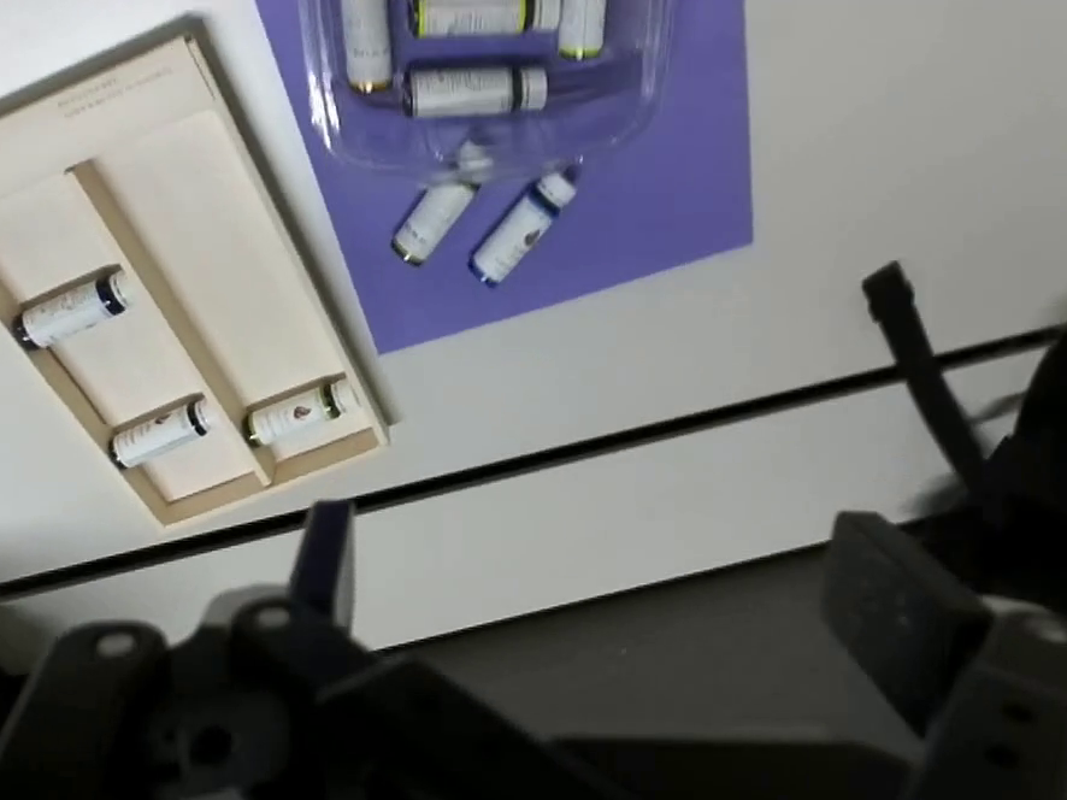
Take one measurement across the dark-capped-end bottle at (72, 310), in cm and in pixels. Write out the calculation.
Physical span ≈ 7.1 cm
Edge pixels: (16, 336), (121, 288)
Span in pixels = √((121 − 16)² + (336 − 288)²) = 115 px
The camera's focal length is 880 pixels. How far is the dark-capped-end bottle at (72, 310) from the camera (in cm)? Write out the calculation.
Distance from the camera = focal length × physical span ÷ span in pixels = 880 × 7.1 ÷ 115 = 54.3 cm
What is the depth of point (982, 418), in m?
0.69
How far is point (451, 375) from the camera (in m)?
0.61
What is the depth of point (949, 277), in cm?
61.2
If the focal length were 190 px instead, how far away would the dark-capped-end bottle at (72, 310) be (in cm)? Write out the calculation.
Distance from the camera = focal length × physical span ÷ span in pixels = 190 × 7.1 ÷ 115 = 11.7 cm
